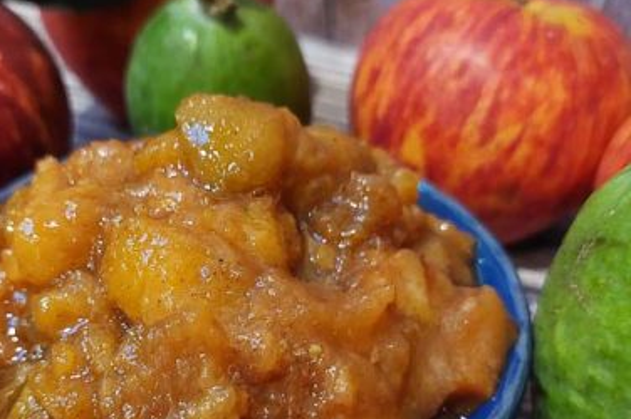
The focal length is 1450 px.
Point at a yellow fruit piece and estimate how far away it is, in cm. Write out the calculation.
Position in the image: (163, 270)
Opposite edges: (103, 263), (232, 277)
Size in the image = sqrt((232 - 103)^2 + (277 - 263)^2) = 130 px
True size: about 2.6 cm
Distance from the camera = focal length * true size / size in the image = 1450 * 2.6 / 130 = 29.0 cm
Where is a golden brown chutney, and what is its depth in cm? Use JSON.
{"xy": [224, 322], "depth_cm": 28.4}
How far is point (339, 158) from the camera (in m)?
0.313
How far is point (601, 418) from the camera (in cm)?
29.1
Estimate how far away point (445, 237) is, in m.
0.328
